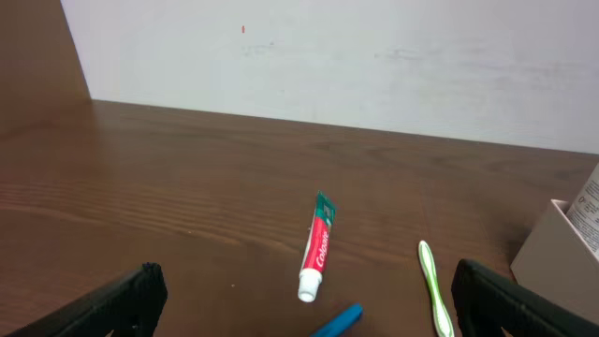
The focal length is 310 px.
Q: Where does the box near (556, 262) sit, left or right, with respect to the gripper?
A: Right.
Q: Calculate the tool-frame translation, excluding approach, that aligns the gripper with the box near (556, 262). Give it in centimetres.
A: 21.2 cm to the right; 10.8 cm down.
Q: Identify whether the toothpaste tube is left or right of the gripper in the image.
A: Right.
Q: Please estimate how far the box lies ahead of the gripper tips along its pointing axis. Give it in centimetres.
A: 12.1 cm.
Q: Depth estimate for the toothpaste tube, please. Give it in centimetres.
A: 30.6 cm.
